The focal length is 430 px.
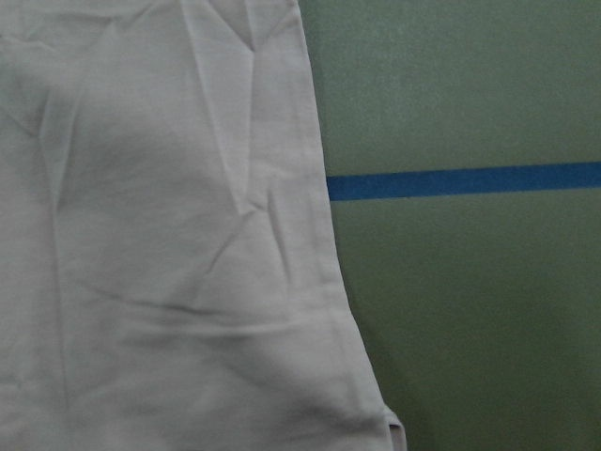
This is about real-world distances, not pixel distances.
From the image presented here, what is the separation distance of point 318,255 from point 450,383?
6.8 cm

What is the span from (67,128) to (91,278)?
6.1cm

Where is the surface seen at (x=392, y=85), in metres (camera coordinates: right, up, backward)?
(0.036, 0.055, -0.172)

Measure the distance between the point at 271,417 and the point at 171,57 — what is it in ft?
0.471

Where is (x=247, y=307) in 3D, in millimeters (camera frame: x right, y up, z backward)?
(-20, -30, -158)

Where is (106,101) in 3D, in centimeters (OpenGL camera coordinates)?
(-7.7, 4.9, -17.2)

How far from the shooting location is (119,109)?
172 millimetres

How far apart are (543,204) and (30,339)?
200 millimetres

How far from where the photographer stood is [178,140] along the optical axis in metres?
0.170

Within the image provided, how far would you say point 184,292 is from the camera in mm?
159

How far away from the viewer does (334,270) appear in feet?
0.536

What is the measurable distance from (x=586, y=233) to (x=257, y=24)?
15.0cm

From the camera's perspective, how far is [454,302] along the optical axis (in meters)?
0.163

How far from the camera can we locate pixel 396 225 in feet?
0.547

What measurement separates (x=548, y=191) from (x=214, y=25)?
14.6 cm

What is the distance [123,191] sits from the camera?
0.550 feet

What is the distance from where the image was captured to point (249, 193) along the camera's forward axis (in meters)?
0.165

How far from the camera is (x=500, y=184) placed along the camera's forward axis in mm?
168
